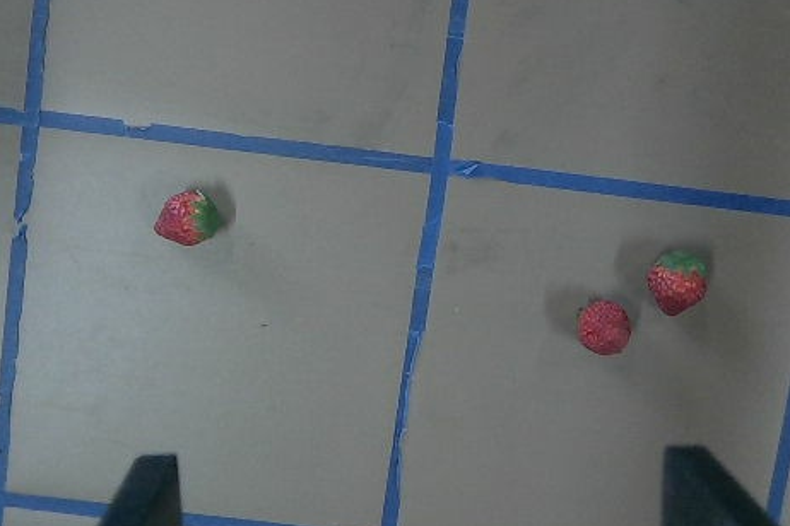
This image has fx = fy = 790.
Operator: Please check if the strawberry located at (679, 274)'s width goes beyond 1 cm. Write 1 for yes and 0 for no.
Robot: 1
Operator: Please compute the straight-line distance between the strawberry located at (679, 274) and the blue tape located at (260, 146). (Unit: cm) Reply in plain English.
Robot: The segment joining the strawberry located at (679, 274) and the blue tape located at (260, 146) has a length of 25.2 cm.
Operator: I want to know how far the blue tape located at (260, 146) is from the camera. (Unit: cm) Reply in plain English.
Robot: The range from the camera to the blue tape located at (260, 146) is 46.9 cm.
